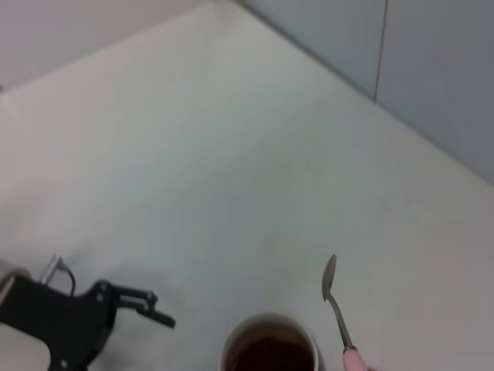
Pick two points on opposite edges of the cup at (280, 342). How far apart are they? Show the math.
Actual size ≈ 6.9 cm
Edges: (225, 342), (314, 342)
Apparent size = 314 - 225 = 89 px
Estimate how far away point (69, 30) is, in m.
0.739
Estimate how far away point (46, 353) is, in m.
0.470
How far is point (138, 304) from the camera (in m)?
0.419
